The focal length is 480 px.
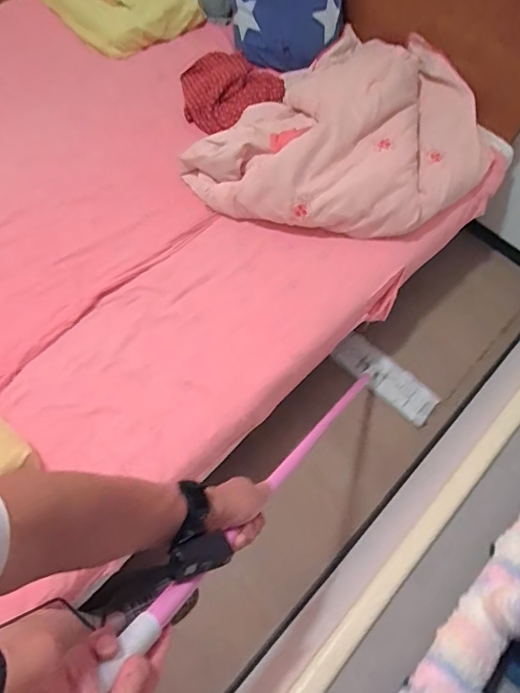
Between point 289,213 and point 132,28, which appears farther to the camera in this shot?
point 132,28

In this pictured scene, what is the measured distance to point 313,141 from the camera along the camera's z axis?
116.7cm

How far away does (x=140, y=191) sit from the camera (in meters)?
1.252

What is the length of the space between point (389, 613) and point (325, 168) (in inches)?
37.32

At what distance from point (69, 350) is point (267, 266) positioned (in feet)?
1.616

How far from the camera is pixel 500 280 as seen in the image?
5.486ft

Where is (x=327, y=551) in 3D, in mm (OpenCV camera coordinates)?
(166, 504, 1185)

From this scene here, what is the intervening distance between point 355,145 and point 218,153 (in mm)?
338

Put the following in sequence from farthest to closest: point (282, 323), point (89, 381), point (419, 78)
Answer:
point (419, 78)
point (282, 323)
point (89, 381)

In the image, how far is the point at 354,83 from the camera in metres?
1.357

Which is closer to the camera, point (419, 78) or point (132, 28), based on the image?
point (419, 78)

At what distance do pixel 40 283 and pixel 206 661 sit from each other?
949mm

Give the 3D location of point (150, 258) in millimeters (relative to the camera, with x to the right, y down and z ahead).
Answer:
(-267, -215, 1183)

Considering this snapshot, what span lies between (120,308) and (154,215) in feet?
0.958

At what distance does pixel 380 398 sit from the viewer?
4.554 ft

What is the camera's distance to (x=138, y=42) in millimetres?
1511

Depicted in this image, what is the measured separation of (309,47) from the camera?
1509mm

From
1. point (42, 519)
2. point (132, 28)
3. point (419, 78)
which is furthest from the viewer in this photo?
point (132, 28)

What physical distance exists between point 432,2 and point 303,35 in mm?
375

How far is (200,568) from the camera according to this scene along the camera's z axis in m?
0.487

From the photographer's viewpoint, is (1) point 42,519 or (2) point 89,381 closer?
(1) point 42,519

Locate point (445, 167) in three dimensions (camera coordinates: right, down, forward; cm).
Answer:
(48.4, -46.6, 125.8)

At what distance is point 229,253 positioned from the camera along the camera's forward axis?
1.175m
